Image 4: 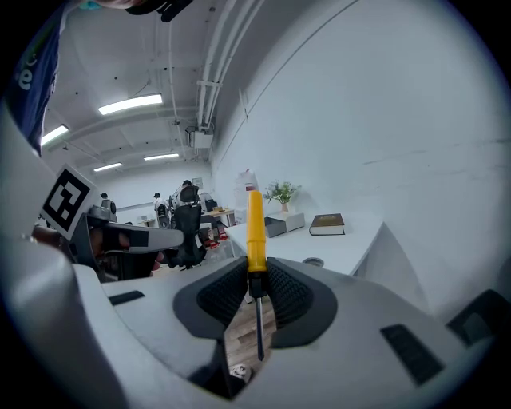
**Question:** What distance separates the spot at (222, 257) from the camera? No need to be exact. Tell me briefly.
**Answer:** About 1.4 m.

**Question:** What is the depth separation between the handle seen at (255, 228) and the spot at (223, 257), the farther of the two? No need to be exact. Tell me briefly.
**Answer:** Estimated 1.3 m.

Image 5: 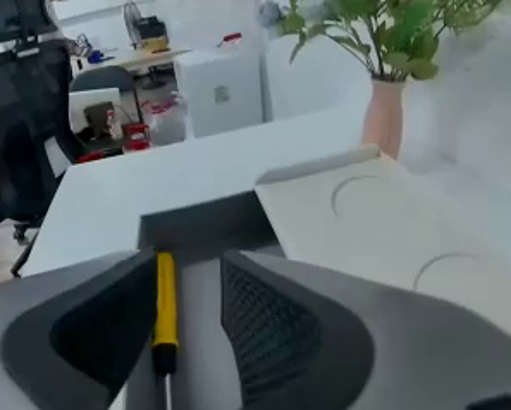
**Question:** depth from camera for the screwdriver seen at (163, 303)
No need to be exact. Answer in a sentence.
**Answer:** Its depth is about 0.2 m.

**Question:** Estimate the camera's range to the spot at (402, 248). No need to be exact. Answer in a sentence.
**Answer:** The camera is 0.2 m from the spot at (402, 248).

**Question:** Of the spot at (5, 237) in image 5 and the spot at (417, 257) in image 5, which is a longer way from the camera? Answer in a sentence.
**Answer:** It would be the spot at (5, 237) in image 5.

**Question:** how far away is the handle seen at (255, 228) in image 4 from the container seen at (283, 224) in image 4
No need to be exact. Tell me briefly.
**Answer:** Roughly 0.6 m in a straight line.

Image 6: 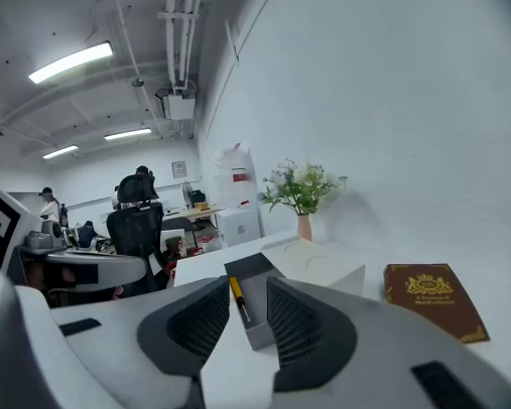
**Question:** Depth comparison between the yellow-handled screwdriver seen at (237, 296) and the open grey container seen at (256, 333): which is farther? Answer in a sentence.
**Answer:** The yellow-handled screwdriver sits farther back.

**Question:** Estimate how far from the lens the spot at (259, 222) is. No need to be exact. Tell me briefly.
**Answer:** Estimated at 1.3 m.

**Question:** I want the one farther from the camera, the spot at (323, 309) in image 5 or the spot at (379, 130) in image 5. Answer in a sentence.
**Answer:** The farther one is the spot at (379, 130) in image 5.

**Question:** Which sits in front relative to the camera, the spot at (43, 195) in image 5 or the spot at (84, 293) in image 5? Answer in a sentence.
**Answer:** The spot at (84, 293) in image 5 is nearer the lens.

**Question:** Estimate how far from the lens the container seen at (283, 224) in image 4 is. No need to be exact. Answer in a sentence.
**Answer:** Its depth is about 0.7 m.

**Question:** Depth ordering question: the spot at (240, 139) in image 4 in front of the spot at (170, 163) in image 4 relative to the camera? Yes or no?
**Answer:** yes

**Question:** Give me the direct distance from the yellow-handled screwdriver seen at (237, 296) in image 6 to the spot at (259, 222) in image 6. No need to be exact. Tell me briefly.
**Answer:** Roughly 1.0 m in a straight line.

